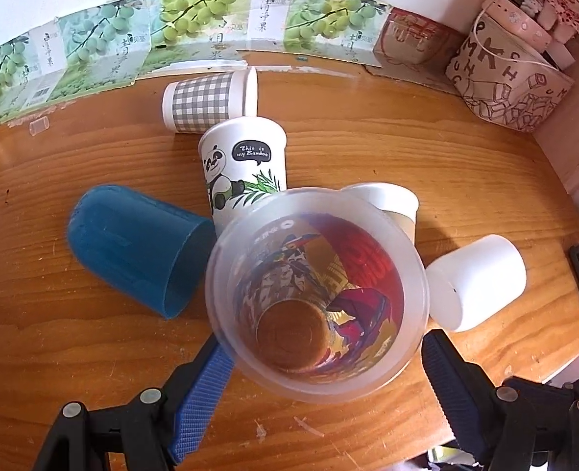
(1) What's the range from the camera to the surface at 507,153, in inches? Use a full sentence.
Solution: The surface at 507,153 has a depth from the camera of 15.2 in.
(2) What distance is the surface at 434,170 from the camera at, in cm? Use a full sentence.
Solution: The camera is separated from the surface at 434,170 by 32.2 cm.
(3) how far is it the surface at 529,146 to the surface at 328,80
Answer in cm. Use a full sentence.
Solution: The real-world distance between the surface at 529,146 and the surface at 328,80 is approximately 40.5 cm.
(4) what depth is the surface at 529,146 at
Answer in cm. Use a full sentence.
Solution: The depth of the surface at 529,146 is 42.4 cm.
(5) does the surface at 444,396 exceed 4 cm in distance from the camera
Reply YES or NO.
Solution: YES.
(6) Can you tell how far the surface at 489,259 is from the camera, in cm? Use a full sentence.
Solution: The z-distance from the camera to the surface at 489,259 is 20.6 cm.
